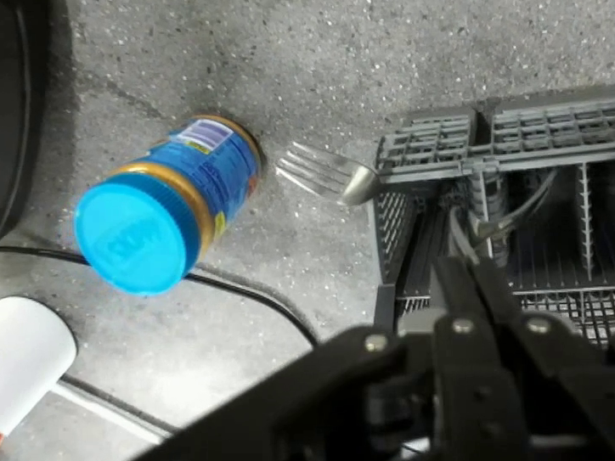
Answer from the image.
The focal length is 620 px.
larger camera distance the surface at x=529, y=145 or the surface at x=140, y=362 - The surface at x=140, y=362
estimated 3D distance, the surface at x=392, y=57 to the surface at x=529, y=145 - 14.9 cm
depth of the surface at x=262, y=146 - 46.4 cm
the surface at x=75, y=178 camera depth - 51.9 cm
